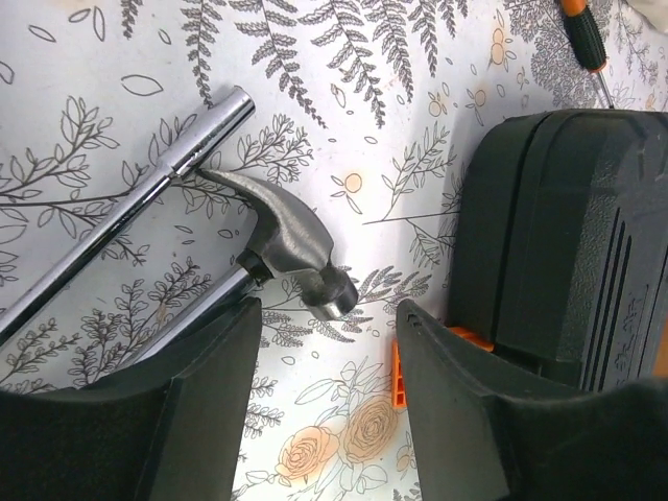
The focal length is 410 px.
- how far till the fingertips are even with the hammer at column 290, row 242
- Estimated 0.7 cm.
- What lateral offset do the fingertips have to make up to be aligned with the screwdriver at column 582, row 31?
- 14.4 cm to the right.
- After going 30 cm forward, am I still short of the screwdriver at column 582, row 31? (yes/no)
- No
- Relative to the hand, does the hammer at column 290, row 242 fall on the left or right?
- Should be left.
